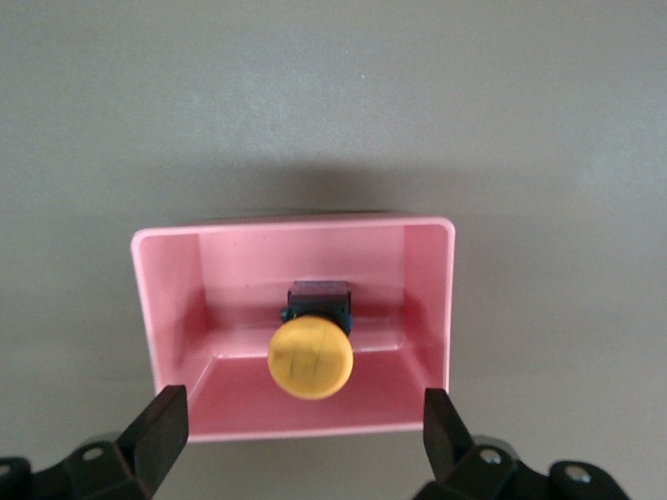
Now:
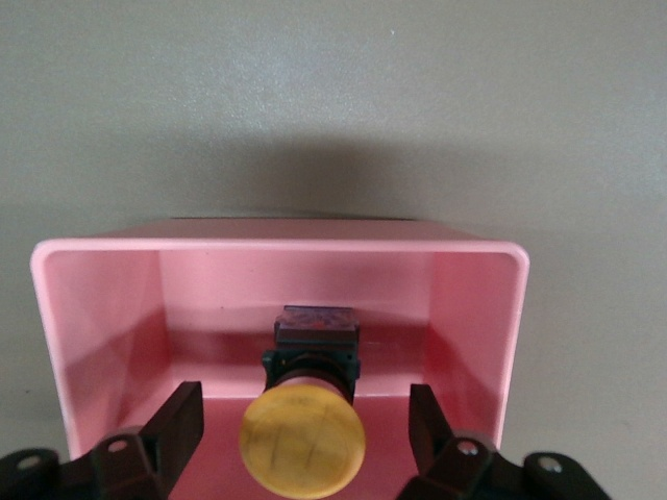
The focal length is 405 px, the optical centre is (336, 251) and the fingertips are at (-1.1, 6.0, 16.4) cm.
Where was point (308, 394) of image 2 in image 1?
[313, 322]
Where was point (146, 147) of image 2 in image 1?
[188, 167]
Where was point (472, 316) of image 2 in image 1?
[424, 275]
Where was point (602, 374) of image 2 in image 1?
[546, 327]
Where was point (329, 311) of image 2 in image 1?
[328, 284]
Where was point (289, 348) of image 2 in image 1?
[298, 306]
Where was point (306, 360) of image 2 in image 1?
[312, 311]
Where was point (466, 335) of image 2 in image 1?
[422, 291]
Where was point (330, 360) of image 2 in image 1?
[329, 311]
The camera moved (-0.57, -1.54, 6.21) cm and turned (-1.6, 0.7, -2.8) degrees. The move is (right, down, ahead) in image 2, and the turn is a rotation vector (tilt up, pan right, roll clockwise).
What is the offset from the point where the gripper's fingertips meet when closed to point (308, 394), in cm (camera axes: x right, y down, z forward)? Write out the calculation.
In image 1: (313, 322)
Lens distortion: small
Corrected for the turn = (313, 322) rotated by (1.6, -0.7, 2.8) degrees = (305, 309)
Shift in y = 309 - 394 = -85 px
Pixels from centre = 309 - 251 = 58 px
Depth = (focal length * move down - pixels from centre * move ahead) / shift = (405 * (-1.54) - 58 * 6.21) / (-85) = (-623.7 - 360.18) / (-85) = -983.88 / (-85) = 11.6 cm
Right of the camera = (x - centre x) * depth / focal length = (308 - 336) * 11.6 / 405 = -0.8 cm
Down from the camera = (y - centre y) * depth / focal length = (394 - 251) * 11.6 / 405 = 4.1 cm
Offset = (right, down, depth) - fingertips = (-0.8, 4.1, 11.6) - (-1.1, 6.0, 16.4) = (0.3, -1.9, -4.8) cm
Is that point where the fingertips would close? no
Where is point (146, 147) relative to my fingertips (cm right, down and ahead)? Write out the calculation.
In image 1: (188, 167)
Lens distortion: small
Corrected for the turn = (188, 167) rotated by (1.6, -0.7, 2.8) degrees = (186, 147)
Shift in x = 186 - 146 = 40 px
Pixels from centre = 186 - 336 = -150 px
Depth = (focal length * move right - pixels from centre * move ahead) / shift = (405 * (-0.57) - (-150) * 6.21) / 40 = (-230.85 - (-931.5)) / 40 = 700.65 / 40 = 17.5 cm
Right of the camera = (x - centre x) * depth / focal length = (146 - 336) * 17.5 / 405 = -8.2 cm
Down from the camera = (y - centre y) * depth / focal length = (147 - 251) * 17.5 / 405 = -4.5 cm
Offset = (right, down, depth) - fingertips = (-8.2, -4.5, 17.5) - (-1.1, 6.0, 16.4) = (-7.1, -10.5, 1.1) cm
Is that point where the fingertips would close? no
